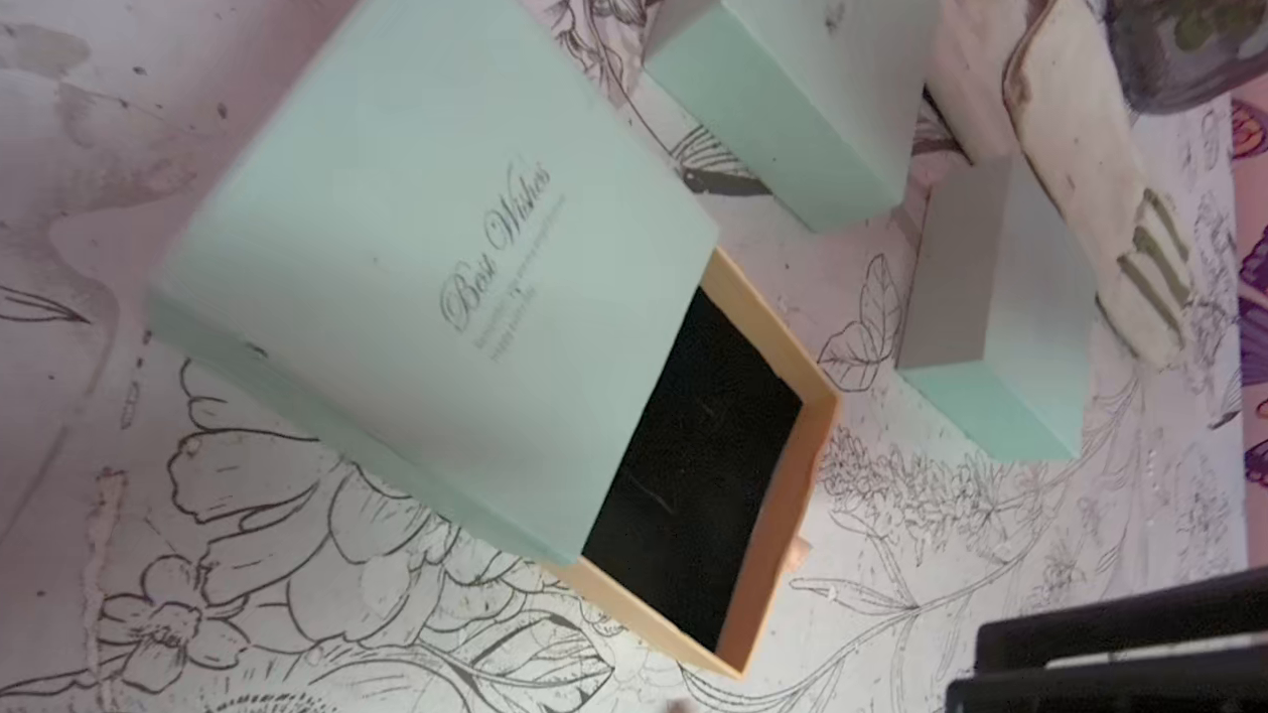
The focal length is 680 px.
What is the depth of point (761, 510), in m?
0.205
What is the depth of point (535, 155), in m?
0.145
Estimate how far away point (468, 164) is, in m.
0.137
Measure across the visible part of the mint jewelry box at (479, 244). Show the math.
Physical span ≈ 16.1 cm
Opposite edges: (276, 112), (814, 462)
Span in pixels = √((814 - 276)² + (462 - 112)²) = 642 px
